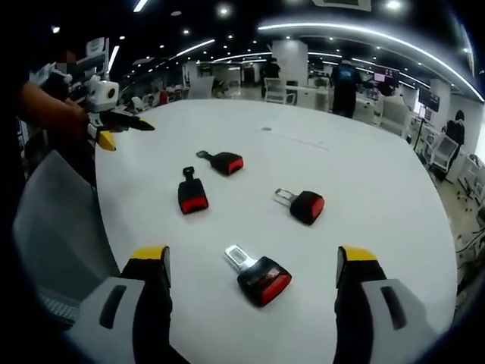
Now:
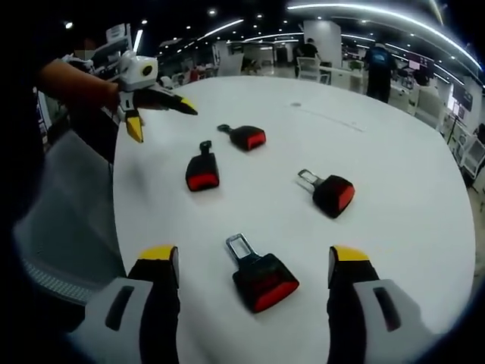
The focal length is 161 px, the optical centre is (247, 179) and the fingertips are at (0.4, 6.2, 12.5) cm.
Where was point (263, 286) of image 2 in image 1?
[264, 283]
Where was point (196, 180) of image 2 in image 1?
[188, 203]
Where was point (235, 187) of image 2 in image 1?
[222, 208]
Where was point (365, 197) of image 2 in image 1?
[336, 207]
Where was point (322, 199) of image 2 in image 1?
[298, 211]
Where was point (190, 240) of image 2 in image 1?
[190, 255]
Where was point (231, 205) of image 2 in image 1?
[222, 223]
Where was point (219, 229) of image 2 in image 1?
[214, 243]
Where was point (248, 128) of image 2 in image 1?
[227, 154]
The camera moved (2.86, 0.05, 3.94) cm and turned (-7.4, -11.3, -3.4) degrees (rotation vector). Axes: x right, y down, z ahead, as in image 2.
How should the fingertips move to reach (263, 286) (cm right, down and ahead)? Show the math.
Same point in image 1: (264, 283)
Lens distortion: large, but it has little effect on this depth
Corrected for the turn = (264, 283) rotated by (7.4, 11.3, 3.4) degrees = (289, 260)
Parallax in x = 289 − 263 = 26 px
Pixels from centre = 289 − 247 = 42 px
Depth = (focal length × move right − pixels from centre × move ahead) / parallax = (161 × 2.86 − 42 × 3.94) / 26 = (460.46 − 165.48) / 26 = 294.98 / 26 = 11.3 cm
Right of the camera ≈ 1.4 cm
Down from the camera ≈ 9.0 cm
From the fingertips = (right, down, depth) − fingertips = (1.4, 9.0, 11.3) − (0.4, 6.2, 12.5) = (1.0, 2.8, -1.2) cm
If I closed now, would that point be between the fingertips? no
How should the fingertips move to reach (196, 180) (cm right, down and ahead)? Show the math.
Same point in image 1: (188, 203)
Lens distortion: too large to triangulate
Depth ≈ 23.4 cm
Right of the camera ≈ -7.7 cm
Down from the camera ≈ 0.1 cm
From the fingertips = (right, down, depth) − fingertips = (-7.7, 0.1, 23.4) − (0.4, 6.2, 12.5) = (-8.1, -6.1, 10.9) cm
If I closed now, would that point be between the fingertips? no
